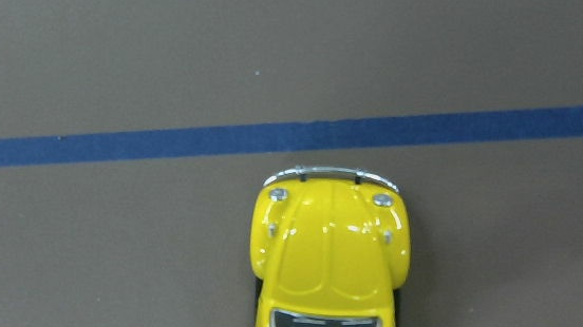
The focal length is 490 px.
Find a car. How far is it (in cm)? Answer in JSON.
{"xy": [328, 226], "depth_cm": 16.1}
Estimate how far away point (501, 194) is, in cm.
17.6
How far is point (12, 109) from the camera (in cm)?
19.3
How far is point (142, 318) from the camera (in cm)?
18.4
